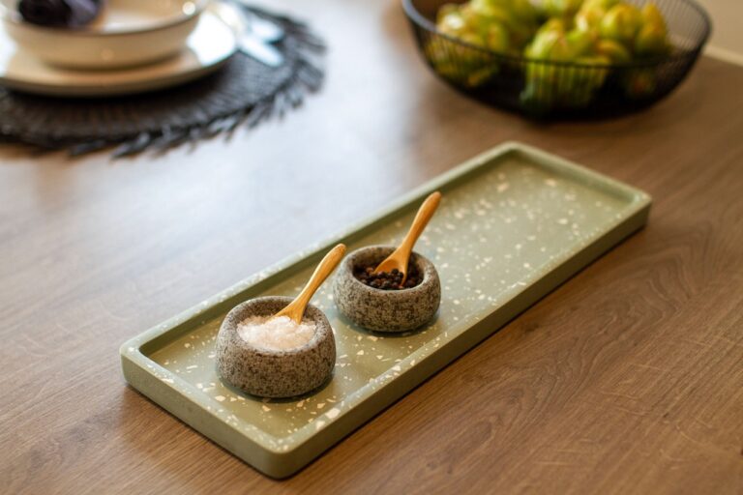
Tell me if the pinch pot with ground pepper at 386,292 would slide into a 11cm opening without touching the sides. Answer yes or no.

Yes.

Is it the speckled stone pinch pot at 274,363 or the green terrazzo tray that's closer to the camera?

speckled stone pinch pot

Confirm or deny: the speckled stone pinch pot at 274,363 is wider than 4cm. Answer yes or no.

Yes.

I want to know how far the speckled stone pinch pot at 274,363 is from the pinch pot with ground pepper at 386,292. In cm, please. Just the number.

9

how far away is the green terrazzo tray at 481,290 from the wooden spoon at 410,238
In cm, please. Just the number.

7

